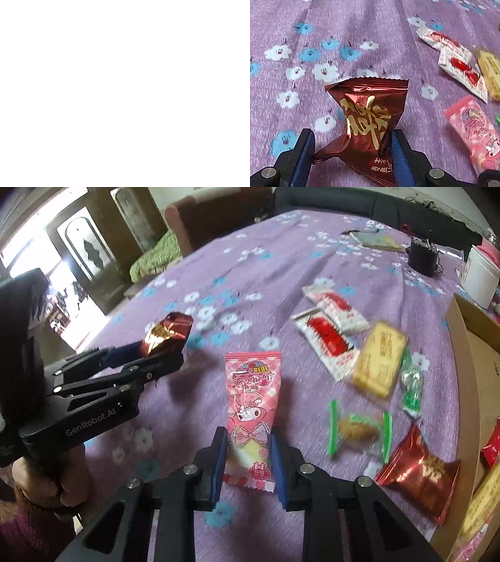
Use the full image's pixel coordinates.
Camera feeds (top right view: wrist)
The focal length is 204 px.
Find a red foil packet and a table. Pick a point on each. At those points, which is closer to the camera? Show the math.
Red foil packet: pixel (366, 117), depth ≈ 11.3 cm
Table: pixel (255, 17), depth ≈ 23.4 cm
Comparison: 11.3 < 23.4
Answer: red foil packet
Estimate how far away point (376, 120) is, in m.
0.112
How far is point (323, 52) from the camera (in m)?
0.203
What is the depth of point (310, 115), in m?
0.155
